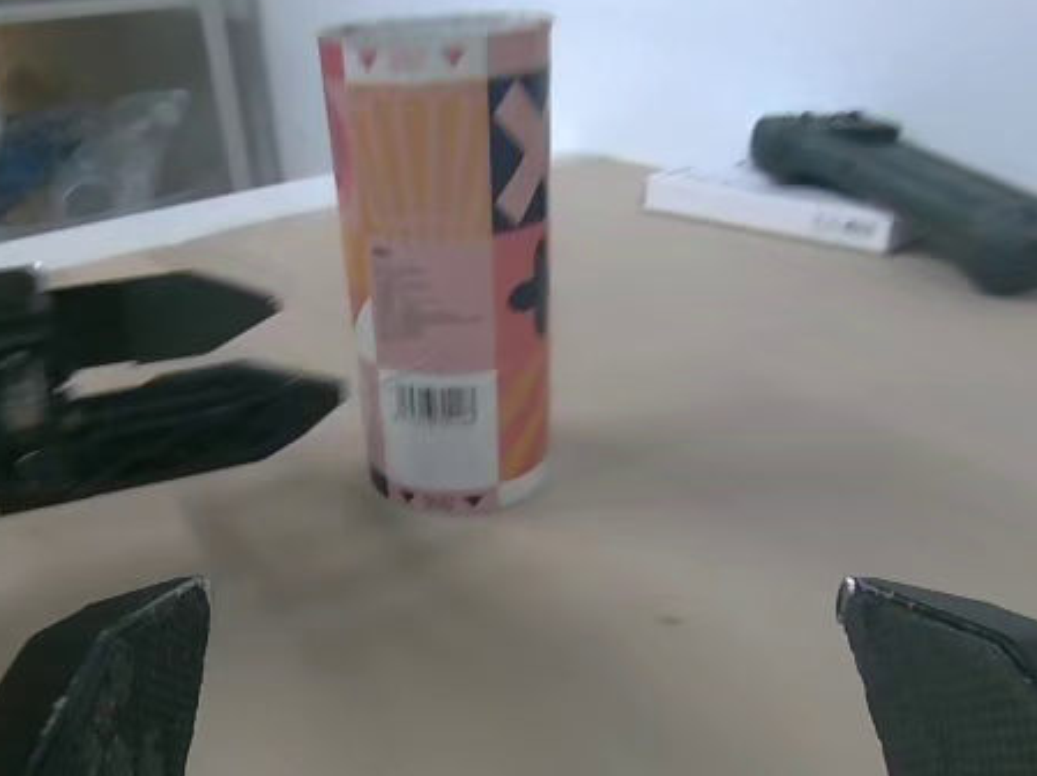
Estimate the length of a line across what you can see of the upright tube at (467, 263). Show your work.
Actual size ≈ 6.2 cm
Edges: (347, 263), (548, 263)
Size in pixels = 548 − 347 = 201 px
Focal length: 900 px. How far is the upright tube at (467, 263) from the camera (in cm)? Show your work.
Distance = focal length × actual size ÷ size in pixels = 900 × 6.2 ÷ 201 = 27.8 cm
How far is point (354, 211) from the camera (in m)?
0.27
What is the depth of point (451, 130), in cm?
24.3
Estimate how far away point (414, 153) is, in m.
0.25
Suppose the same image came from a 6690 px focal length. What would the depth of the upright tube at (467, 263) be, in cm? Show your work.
Distance = focal length × actual size ÷ size in pixels = 6690 × 6.2 ÷ 201 = 206.4 cm
